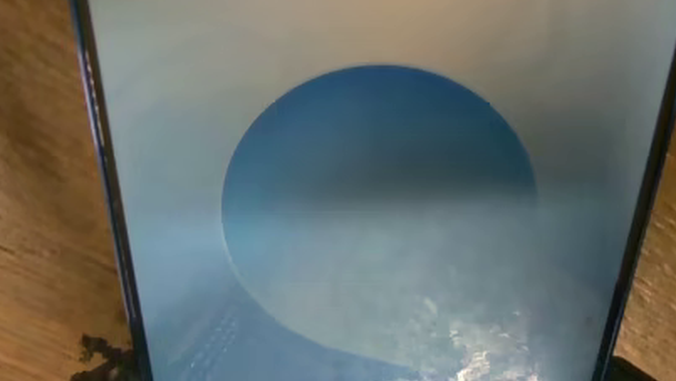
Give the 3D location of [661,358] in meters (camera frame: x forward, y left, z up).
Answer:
(0.098, -0.061, -0.032)

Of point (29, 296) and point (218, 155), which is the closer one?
point (218, 155)

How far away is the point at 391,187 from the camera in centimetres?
7.6

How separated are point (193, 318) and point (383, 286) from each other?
29 millimetres

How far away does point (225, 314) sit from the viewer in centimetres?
8.4

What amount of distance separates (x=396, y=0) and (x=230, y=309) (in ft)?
0.165

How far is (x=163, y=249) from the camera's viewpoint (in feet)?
0.267

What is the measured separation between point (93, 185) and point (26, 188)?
0.011 metres

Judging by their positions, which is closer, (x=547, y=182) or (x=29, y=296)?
(x=547, y=182)

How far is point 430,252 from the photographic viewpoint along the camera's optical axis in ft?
0.260

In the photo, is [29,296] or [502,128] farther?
[29,296]

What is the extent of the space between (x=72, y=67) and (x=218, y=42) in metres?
0.026

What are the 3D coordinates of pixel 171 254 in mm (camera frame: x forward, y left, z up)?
(81, 24, -9)

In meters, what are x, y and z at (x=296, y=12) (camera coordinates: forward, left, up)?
(0.068, 0.005, 0.022)

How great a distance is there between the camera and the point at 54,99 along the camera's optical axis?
0.083 m

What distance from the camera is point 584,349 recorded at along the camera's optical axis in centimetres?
8.6

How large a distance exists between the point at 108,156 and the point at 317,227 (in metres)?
0.031

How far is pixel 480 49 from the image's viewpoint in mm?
69

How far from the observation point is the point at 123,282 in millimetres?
95

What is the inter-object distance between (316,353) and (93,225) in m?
0.042

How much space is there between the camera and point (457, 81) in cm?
7.0
